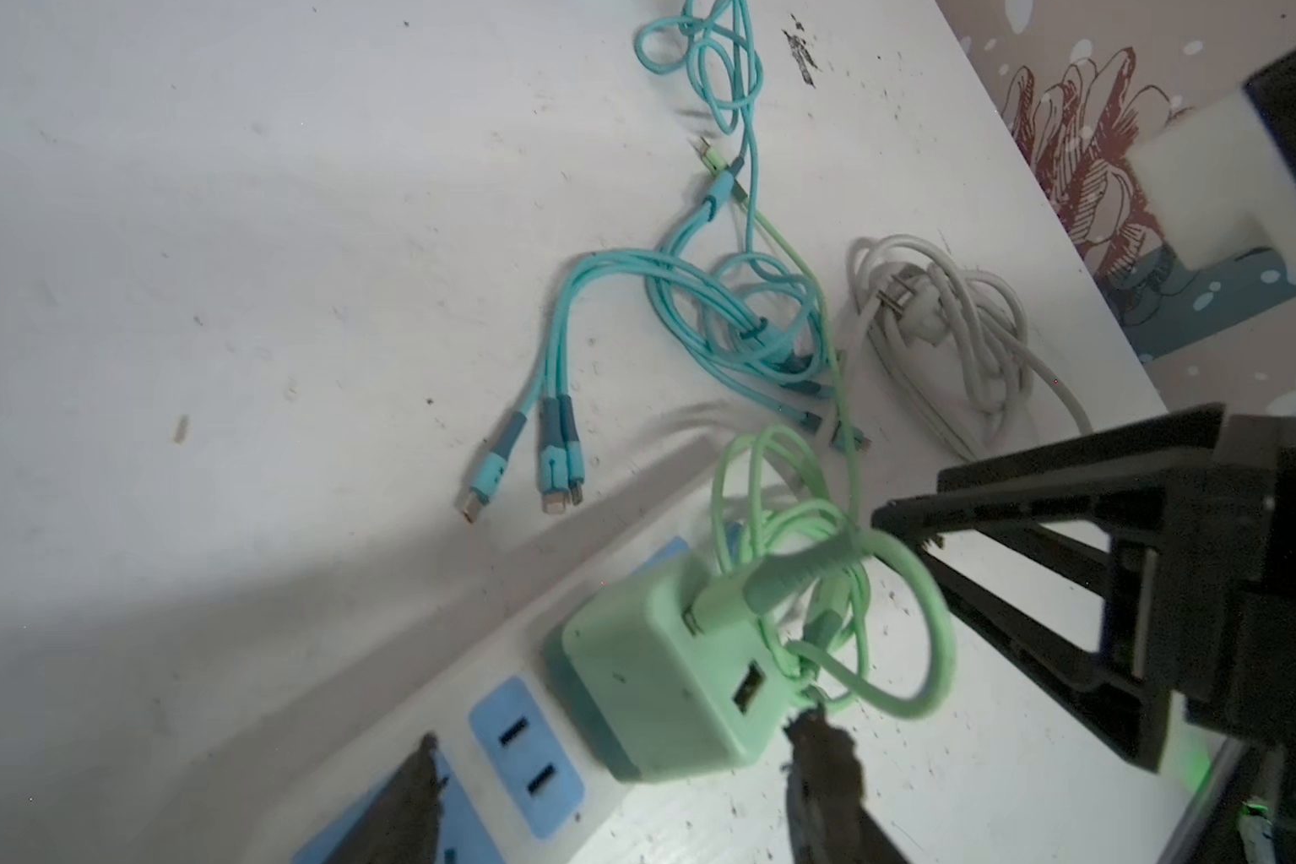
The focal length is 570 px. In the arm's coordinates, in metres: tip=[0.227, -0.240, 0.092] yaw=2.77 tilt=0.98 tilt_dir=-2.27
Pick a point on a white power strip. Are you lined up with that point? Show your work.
White power strip: at (526, 758)
Going straight down, the gripper lands at: (504, 765)
Error right in the image ≈ 0.006 m
Error up in the image ≈ 0.002 m
Image right, in the arm's axes = (cos(yaw), sin(yaw)) = (cos(2.77), sin(2.77)) = (-0.932, 0.363)
Image up, in the arm's axes = (-sin(yaw), cos(yaw)) = (-0.363, -0.932)
Move = error right * image right + error up * image up = 0.006 * (-0.932, 0.363) + 0.002 * (-0.363, -0.932) = (-0.006, 0.000) m
Goal = tip + move = (0.227, -0.240) + (-0.006, 0.000) = (0.221, -0.240) m
Length of the move = sqrt((-0.006)^2 + 0.000^2) = 0.006 m
Lined up (within 0.02 m)? 0.006 < 0.02, so yes
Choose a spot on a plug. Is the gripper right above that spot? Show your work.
Plug: at (665, 683)
Going straight down, the gripper lands at: (504, 765)
Error right in the image ≈ 0.025 m
Error up in the image ≈ 0.016 m
Image right, in the arm's axes = (cos(yaw), sin(yaw)) = (cos(2.77), sin(2.77)) = (-0.932, 0.363)
Image up, in the arm's axes = (-sin(yaw), cos(yaw)) = (-0.363, -0.932)
Move = error right * image right + error up * image up = 0.025 * (-0.932, 0.363) + 0.016 * (-0.363, -0.932) = (-0.029, -0.006) m
Goal = tip + move = (0.227, -0.240) + (-0.029, -0.006) = (0.198, -0.246) m
Length of the move = sqrt((-0.029)^2 + (-0.006)^2) = 0.030 m
Lined up (within 0.02 m)? 0.030 >= 0.02, so no
